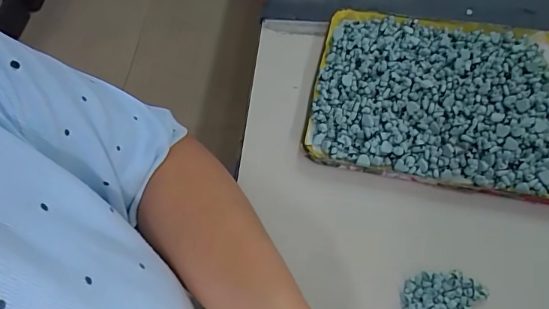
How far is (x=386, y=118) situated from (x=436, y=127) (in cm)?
4.7

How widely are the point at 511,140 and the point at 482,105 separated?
1.65 inches

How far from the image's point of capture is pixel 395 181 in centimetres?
38.1

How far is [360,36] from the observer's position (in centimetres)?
44.6

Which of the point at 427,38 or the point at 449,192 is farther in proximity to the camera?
the point at 427,38

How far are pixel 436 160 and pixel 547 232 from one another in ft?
0.34

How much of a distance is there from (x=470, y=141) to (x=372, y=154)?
9.0cm

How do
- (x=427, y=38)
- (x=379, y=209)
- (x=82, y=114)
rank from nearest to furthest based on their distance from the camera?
1. (x=82, y=114)
2. (x=379, y=209)
3. (x=427, y=38)

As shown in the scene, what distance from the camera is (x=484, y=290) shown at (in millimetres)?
329

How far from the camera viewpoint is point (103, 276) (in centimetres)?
23.6

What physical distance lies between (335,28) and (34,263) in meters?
0.37

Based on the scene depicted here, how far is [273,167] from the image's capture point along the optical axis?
1.310 ft

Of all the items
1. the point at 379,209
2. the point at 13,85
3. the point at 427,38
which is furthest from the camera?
the point at 427,38

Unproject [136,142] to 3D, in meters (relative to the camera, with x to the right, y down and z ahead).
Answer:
(-0.103, -0.009, 0.325)

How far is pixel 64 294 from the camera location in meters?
0.21

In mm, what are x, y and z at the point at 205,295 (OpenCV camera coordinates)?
(-45, 93, 288)

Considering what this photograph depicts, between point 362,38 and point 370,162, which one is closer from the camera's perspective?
point 370,162

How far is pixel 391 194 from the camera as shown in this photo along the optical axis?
0.38 metres

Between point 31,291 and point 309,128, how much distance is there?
0.27 meters

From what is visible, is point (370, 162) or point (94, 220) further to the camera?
point (370, 162)

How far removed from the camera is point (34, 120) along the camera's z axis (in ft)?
0.78

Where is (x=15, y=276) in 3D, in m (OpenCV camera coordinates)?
(-0.115, 0.054, 0.194)

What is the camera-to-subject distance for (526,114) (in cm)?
39.0
